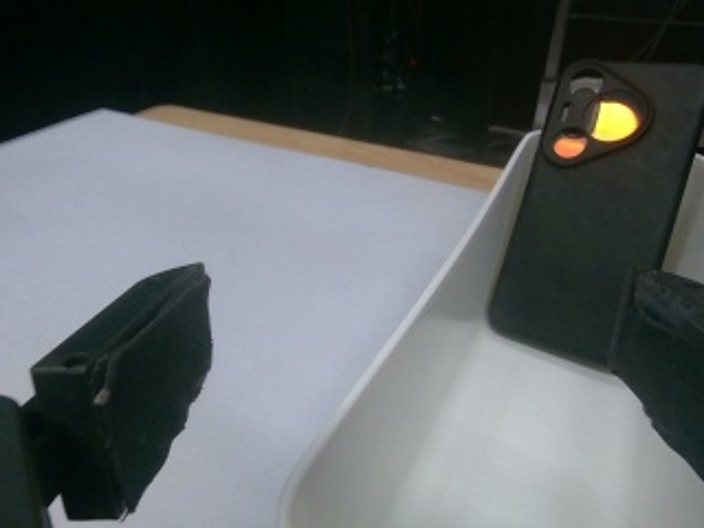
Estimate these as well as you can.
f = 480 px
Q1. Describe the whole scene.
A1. A robot gripper's two dark fingers reach in over a table with a white surface and a wooden edge. On the right, a black item with a cutout showing bright orange and yellow stands in a white, open container. The background is very dark.

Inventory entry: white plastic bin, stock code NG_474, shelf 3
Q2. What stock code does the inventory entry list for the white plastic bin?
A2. NG_474

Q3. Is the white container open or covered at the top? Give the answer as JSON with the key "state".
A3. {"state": "open"}

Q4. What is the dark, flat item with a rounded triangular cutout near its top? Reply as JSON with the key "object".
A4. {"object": "phone case"}

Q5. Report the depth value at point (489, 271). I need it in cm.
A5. 25.7 cm from the camera.

